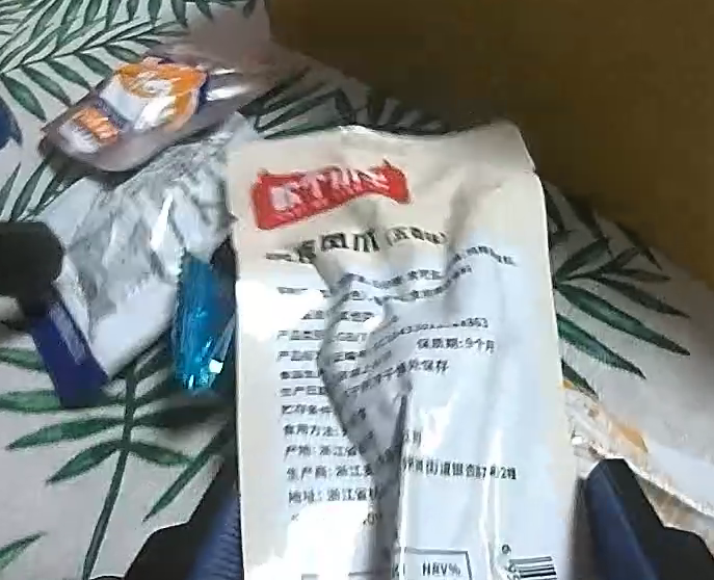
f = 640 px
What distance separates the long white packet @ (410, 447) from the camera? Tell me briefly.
Looks like 10.2 cm.

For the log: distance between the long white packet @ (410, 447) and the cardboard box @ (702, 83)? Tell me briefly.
I'd say 11.3 cm.

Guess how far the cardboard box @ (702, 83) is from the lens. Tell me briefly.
Roughly 13.6 cm.

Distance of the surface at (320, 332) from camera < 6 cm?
Nope.

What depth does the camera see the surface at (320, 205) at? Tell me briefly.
That's 14.0 cm.

